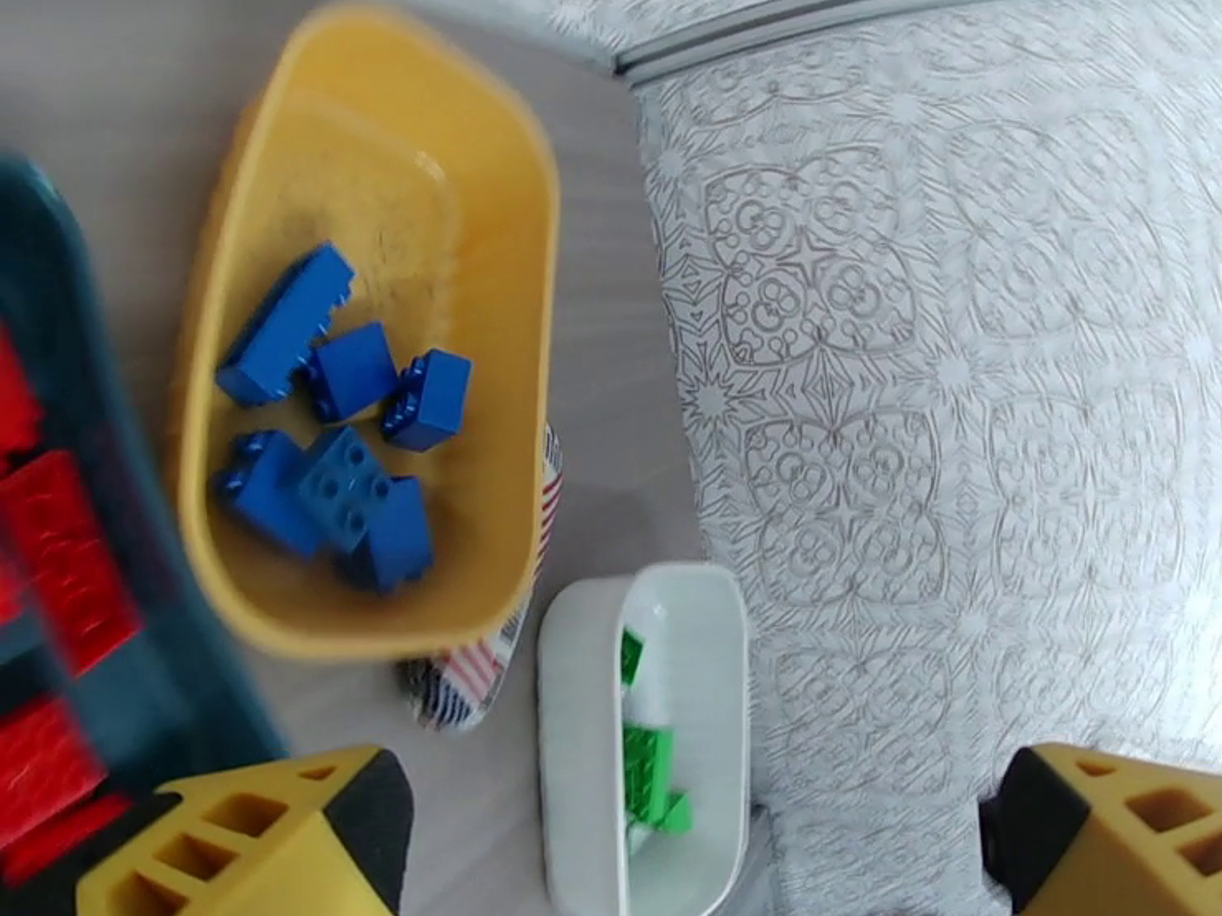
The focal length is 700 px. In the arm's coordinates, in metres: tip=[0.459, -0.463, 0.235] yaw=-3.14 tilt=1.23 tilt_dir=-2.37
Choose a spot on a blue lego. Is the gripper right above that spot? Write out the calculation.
Blue lego: pixel (291, 316)
Going straight down, the gripper lands at: (195, 687)
Gap right in the picture: about 0.027 m
Gap up in the picture: about 0.132 m
Picture right, in the arm's axes = (cos(yaw), sin(yaw)) = (cos(-3.14), sin(-3.14)) = (-1.000, -0.002)
Picture up, in the arm's axes = (-sin(yaw), cos(yaw)) = (0.002, -1.000)
Move = gap right * picture right + gap up * picture up = 0.027 * (-1.000, -0.002) + 0.132 * (0.002, -1.000) = (-0.027, -0.132) m
Target = tip + move = (0.459, -0.463) + (-0.027, -0.132) = (0.432, -0.595) m
Length of the move = sqrt((-0.027)^2 + (-0.132)^2) = 0.135 m
Lined up (within 0.02 m)? 0.135 >= 0.02, so no
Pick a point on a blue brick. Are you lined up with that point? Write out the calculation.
Blue brick: pixel (250, 483)
Going straight down, the gripper lands at: (195, 687)
Gap right in the picture: about 0.024 m
Gap up in the picture: about 0.070 m
Picture right, in the arm's axes = (cos(yaw), sin(yaw)) = (cos(-3.14), sin(-3.14)) = (-1.000, -0.002)
Picture up, in the arm's axes = (-sin(yaw), cos(yaw)) = (0.002, -1.000)
Move = gap right * picture right + gap up * picture up = 0.024 * (-1.000, -0.002) + 0.070 * (0.002, -1.000) = (-0.024, -0.070) m
Target = tip + move = (0.459, -0.463) + (-0.024, -0.070) = (0.435, -0.533) m
Length of the move = sqrt((-0.024)^2 + (-0.070)^2) = 0.074 m
Lined up (within 0.02 m)? 0.074 >= 0.02, so no
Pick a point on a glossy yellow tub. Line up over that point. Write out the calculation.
Glossy yellow tub: pixel (379, 146)
Going straight down, the gripper lands at: (195, 687)
Gap right in the picture: about 0.060 m
Gap up in the picture: about 0.244 m
Picture right, in the arm's axes = (cos(yaw), sin(yaw)) = (cos(-3.14), sin(-3.14)) = (-1.000, -0.002)
Picture up, in the arm's axes = (-sin(yaw), cos(yaw)) = (0.002, -1.000)
Move = gap right * picture right + gap up * picture up = 0.060 * (-1.000, -0.002) + 0.244 * (0.002, -1.000) = (-0.060, -0.244) m
Target = tip + move = (0.459, -0.463) + (-0.060, -0.244) = (0.399, -0.707) m
Length of the move = sqrt((-0.060)^2 + (-0.244)^2) = 0.251 m
Lined up before moving (within 0.02 m)? 0.251 >= 0.02, so no
